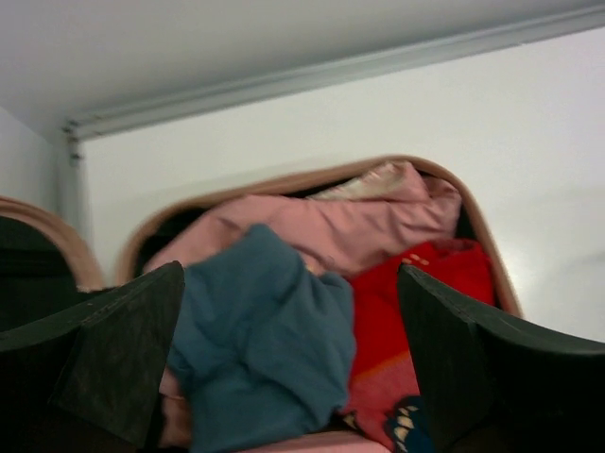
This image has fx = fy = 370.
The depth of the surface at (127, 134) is 55 centimetres.
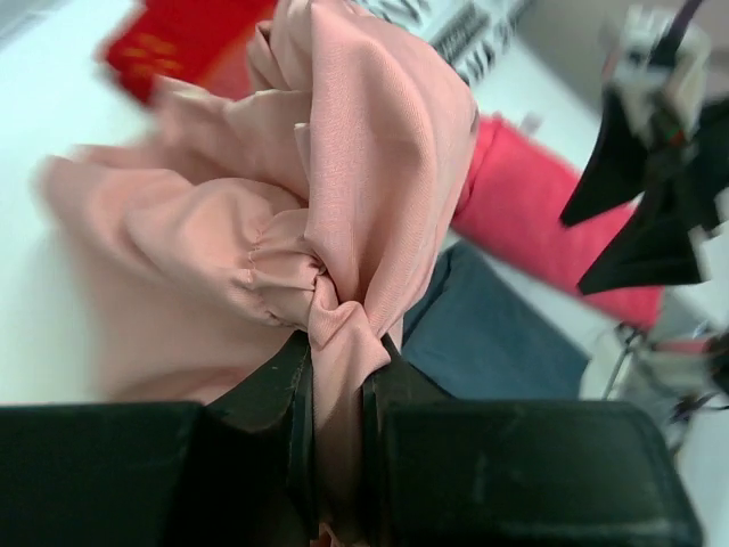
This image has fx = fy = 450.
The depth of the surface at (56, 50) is 39 centimetres.
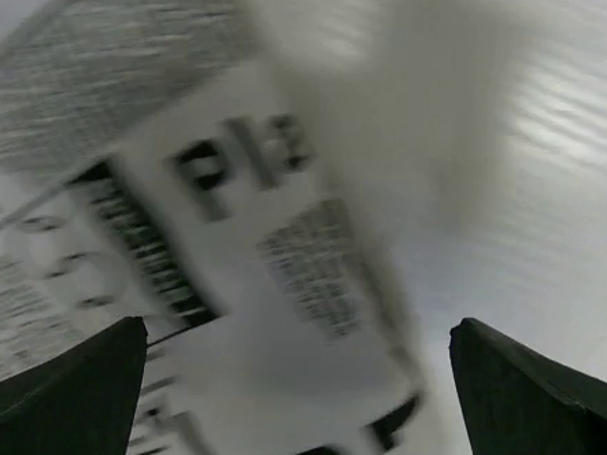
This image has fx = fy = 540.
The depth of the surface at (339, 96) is 16 centimetres.
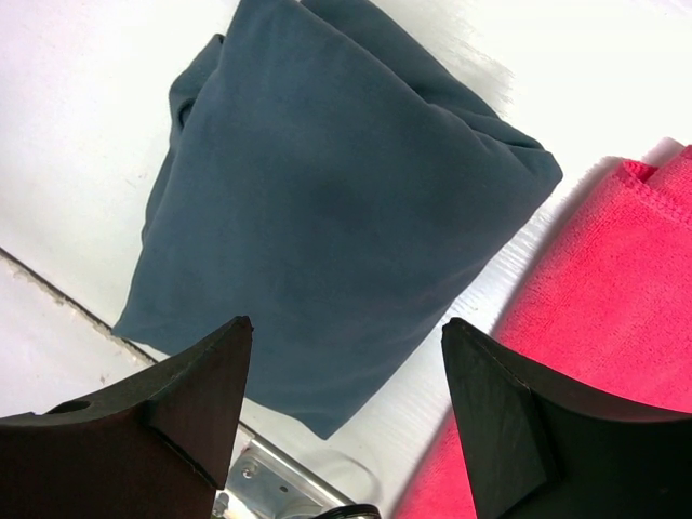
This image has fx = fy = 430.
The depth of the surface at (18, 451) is 5 centimetres.
